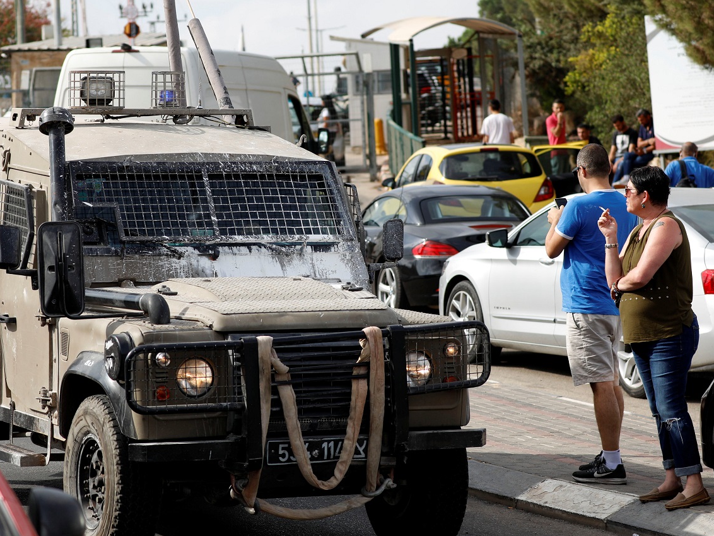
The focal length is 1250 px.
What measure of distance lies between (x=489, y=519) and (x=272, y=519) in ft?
3.96

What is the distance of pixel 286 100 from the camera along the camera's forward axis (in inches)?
700

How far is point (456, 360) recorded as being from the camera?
19.0 ft

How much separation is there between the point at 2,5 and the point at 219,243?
7233 cm

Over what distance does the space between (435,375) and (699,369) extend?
4.40 meters

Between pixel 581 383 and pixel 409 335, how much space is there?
213 centimetres

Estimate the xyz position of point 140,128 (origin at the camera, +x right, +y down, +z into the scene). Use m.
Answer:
(-1.25, -0.81, 7.19)

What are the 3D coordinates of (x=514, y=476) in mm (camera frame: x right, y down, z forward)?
(947, 1257, 7554)

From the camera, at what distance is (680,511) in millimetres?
6630

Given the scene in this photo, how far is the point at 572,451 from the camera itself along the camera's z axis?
836 cm

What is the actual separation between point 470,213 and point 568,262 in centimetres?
707

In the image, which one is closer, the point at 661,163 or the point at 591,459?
the point at 591,459

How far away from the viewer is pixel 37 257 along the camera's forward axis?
19.2 ft

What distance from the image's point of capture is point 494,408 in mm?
9960

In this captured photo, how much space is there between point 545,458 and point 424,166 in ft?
36.9

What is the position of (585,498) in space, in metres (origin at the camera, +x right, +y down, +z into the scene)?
(1.28, 1.29, 7.03)

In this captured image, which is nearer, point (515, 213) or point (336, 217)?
point (336, 217)

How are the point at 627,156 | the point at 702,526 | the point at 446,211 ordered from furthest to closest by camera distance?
1. the point at 627,156
2. the point at 446,211
3. the point at 702,526

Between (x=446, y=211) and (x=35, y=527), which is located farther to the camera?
(x=446, y=211)

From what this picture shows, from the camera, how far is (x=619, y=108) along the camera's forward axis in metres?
29.2

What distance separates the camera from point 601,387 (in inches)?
288

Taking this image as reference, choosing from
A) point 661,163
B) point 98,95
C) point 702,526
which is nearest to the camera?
point 702,526

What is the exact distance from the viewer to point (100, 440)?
5.50m
